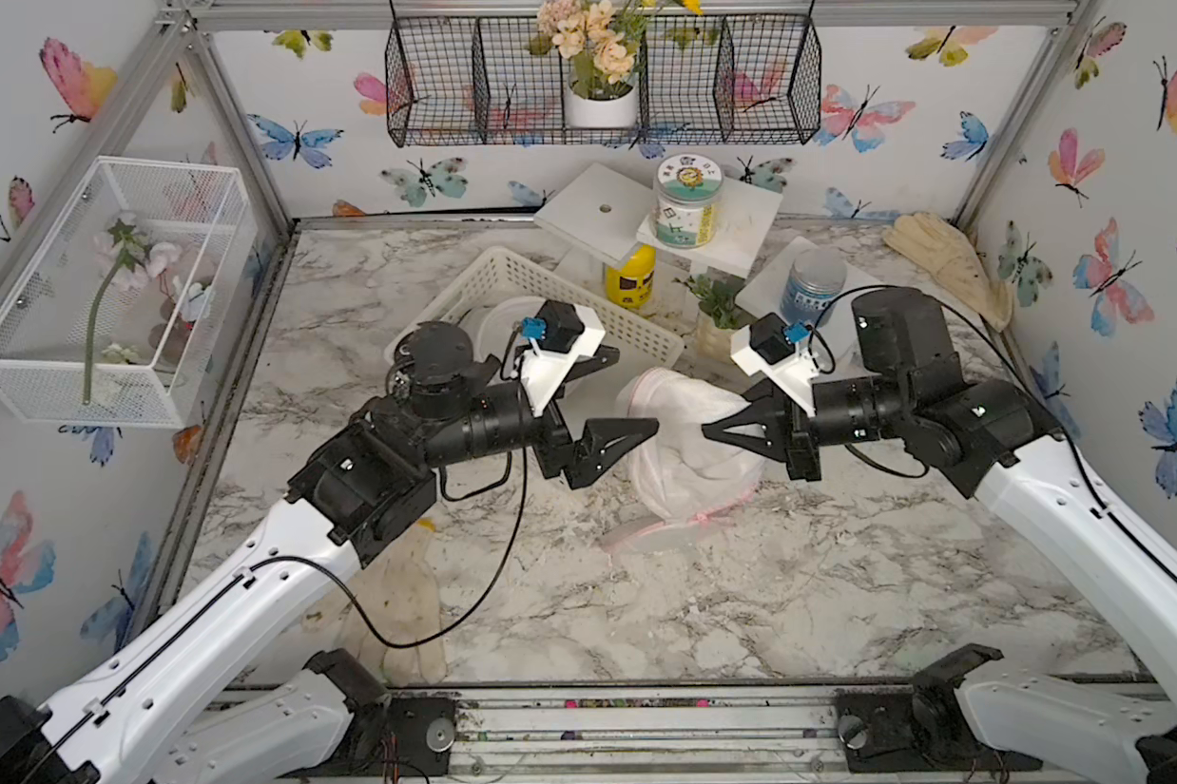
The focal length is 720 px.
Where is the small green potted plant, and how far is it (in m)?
(717, 296), 1.009 m
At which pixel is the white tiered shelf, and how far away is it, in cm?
(605, 214), 103.3 cm
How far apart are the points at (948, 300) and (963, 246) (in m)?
0.13
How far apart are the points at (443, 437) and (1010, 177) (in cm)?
103.9
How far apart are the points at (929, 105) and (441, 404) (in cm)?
93.9
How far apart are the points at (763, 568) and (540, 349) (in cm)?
50.5
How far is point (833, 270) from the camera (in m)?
0.85
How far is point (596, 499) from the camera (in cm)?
92.4
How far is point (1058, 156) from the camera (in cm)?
102.9
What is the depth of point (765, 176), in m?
1.23
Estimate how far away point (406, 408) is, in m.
0.50
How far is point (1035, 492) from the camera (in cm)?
49.0
